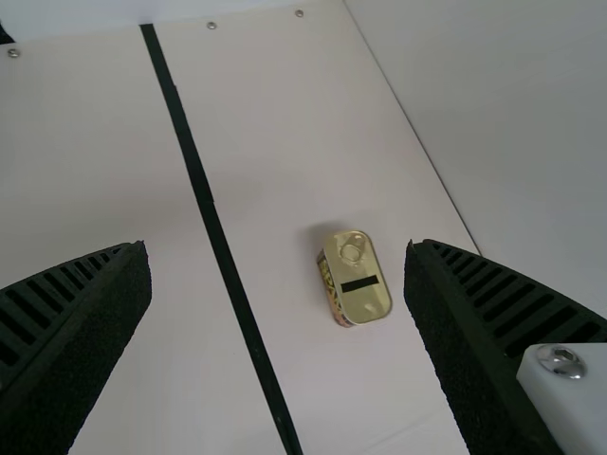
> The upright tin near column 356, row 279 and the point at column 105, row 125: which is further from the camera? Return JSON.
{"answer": "point at column 105, row 125"}
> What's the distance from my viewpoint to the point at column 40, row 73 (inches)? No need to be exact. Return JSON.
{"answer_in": 18}
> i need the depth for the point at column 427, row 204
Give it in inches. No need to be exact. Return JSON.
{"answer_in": 20}
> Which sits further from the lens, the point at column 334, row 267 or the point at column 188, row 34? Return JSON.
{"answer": "point at column 188, row 34"}
